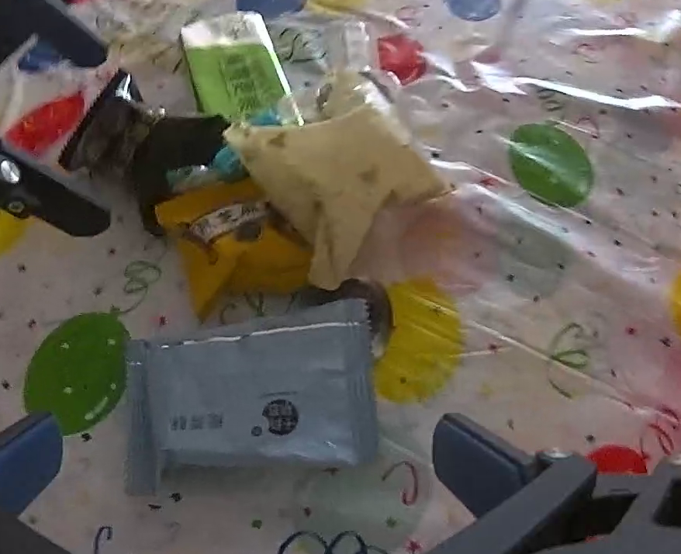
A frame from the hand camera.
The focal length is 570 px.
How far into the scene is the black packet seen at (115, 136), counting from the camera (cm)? Around 23.2 centimeters.
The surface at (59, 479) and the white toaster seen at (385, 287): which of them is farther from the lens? Not in the image.
